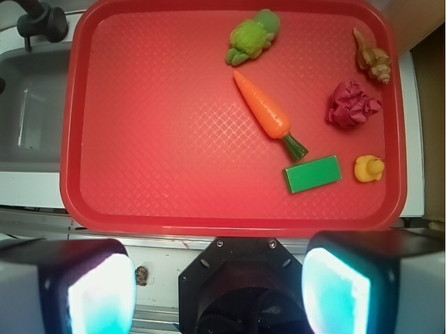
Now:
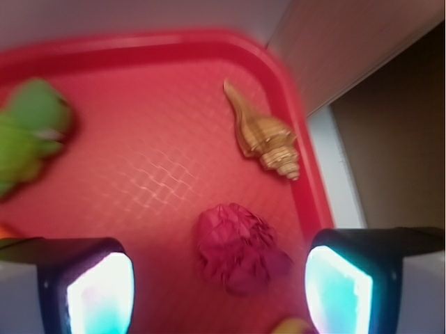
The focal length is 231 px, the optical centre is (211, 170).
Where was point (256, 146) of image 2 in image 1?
[369, 61]
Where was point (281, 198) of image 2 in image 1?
[376, 96]
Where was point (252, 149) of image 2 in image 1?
[367, 62]
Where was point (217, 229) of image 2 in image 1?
[348, 88]
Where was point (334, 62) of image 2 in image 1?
[415, 25]
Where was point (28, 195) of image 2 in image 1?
[250, 66]
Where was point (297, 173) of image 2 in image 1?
[388, 80]
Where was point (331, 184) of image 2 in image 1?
[406, 98]
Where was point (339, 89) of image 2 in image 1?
[417, 38]
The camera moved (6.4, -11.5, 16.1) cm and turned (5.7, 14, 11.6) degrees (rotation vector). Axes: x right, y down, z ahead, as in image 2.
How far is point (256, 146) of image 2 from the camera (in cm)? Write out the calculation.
Same point in image 1: (369, 61)
Lens distortion: too large to triangulate
Estimated depth ≈ 14.4 cm
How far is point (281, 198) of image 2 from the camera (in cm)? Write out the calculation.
Same point in image 1: (376, 96)
Lens distortion: too large to triangulate
Estimated depth ≈ 16.2 cm
